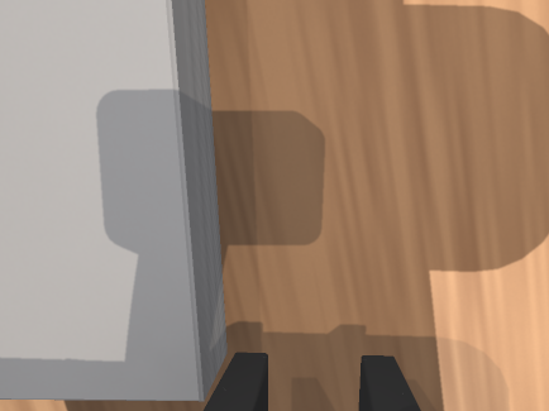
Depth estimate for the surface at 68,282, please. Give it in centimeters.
8.4 centimetres
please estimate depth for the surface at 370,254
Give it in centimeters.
9.7 centimetres
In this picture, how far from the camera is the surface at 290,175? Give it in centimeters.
9.7 centimetres
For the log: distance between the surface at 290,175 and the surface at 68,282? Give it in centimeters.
5.3 centimetres
